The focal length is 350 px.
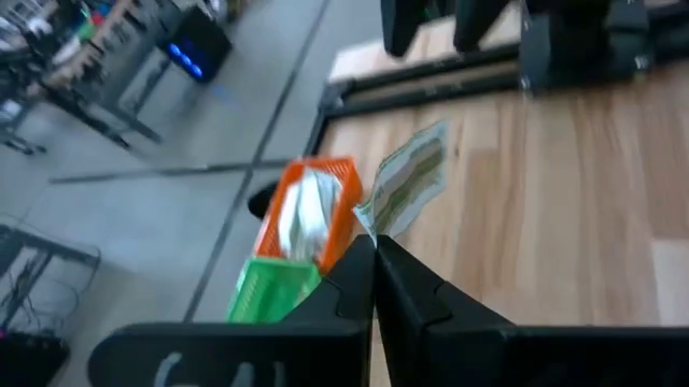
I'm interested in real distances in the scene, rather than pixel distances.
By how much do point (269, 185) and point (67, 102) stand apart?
11.007 feet

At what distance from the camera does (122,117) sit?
285.7cm

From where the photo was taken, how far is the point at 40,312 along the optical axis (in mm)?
2494

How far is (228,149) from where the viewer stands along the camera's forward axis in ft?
8.01

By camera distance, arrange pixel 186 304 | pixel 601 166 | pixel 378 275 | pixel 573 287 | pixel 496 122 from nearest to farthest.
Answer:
1. pixel 378 275
2. pixel 573 287
3. pixel 601 166
4. pixel 496 122
5. pixel 186 304

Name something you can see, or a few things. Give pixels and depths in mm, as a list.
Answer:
- orange basket [313,210]: 440 mm

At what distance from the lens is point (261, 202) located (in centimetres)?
53.9

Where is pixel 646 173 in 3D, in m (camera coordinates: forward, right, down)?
(0.320, 0.279, -0.021)

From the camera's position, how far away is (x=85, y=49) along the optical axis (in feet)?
8.45

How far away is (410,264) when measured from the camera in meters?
0.08

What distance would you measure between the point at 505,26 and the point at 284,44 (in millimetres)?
2644

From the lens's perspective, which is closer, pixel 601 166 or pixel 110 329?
pixel 601 166

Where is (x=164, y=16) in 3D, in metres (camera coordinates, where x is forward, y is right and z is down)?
(3.106, -1.642, -1.622)

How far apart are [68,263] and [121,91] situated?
1.44m

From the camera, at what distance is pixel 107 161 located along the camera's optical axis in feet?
11.48

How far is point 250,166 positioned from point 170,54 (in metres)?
1.62

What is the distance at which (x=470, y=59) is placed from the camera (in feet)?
1.59

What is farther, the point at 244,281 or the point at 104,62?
the point at 104,62
